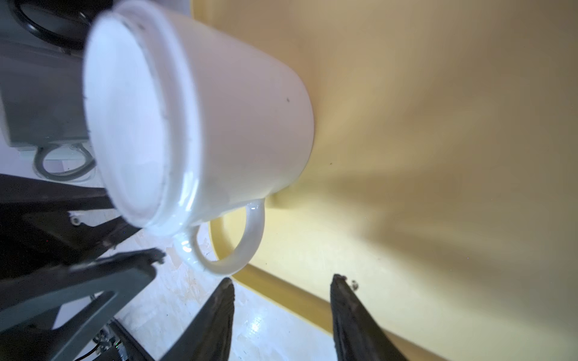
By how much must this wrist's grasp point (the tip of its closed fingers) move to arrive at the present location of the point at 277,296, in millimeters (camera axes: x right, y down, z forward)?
(-1, 35, 52)

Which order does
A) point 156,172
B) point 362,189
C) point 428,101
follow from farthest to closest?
1. point 362,189
2. point 428,101
3. point 156,172

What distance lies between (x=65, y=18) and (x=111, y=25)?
0.268m

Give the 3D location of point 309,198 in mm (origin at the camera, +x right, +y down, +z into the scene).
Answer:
(18, 16, 127)

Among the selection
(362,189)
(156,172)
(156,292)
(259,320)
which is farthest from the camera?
(156,292)

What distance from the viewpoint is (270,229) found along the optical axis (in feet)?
0.493

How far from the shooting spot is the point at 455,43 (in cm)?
7.7

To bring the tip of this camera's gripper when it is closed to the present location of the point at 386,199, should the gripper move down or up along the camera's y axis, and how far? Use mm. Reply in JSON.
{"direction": "up", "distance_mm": 37}

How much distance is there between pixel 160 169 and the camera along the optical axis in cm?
6.1

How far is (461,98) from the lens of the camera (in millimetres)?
79

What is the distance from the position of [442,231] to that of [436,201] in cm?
1.3

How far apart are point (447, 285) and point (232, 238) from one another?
0.480 feet

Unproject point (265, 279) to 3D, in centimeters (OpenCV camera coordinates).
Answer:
(-1.2, 8.0, 15.9)

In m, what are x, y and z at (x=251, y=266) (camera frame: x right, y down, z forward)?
(-0.024, 0.074, 0.167)

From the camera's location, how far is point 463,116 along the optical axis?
7.9 cm

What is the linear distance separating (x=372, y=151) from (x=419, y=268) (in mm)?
58

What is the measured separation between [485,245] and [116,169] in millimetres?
151

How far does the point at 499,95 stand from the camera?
0.073m

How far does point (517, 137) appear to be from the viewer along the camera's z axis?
2.84 inches

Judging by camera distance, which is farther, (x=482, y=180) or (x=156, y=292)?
(x=156, y=292)

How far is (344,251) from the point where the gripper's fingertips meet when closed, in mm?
46

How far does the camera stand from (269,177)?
0.096 m

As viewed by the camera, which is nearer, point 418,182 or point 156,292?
point 418,182

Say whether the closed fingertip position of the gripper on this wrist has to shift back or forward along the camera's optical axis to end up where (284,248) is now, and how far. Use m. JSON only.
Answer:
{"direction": "forward", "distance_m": 0.052}

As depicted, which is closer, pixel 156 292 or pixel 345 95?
pixel 345 95

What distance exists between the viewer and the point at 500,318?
84mm
